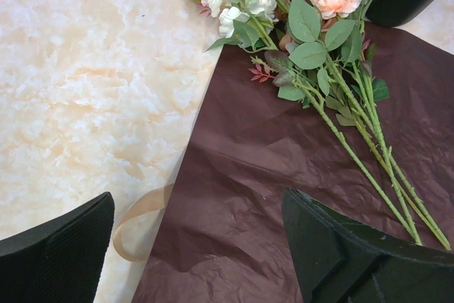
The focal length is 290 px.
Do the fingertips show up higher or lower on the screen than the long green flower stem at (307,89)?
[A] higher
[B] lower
B

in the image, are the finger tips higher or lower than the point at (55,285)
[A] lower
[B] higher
B

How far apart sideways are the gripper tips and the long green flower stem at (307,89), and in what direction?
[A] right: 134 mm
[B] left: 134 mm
A

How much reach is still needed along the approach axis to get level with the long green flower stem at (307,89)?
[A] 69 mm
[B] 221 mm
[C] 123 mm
B

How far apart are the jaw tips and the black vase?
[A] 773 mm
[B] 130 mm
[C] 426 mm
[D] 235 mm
C

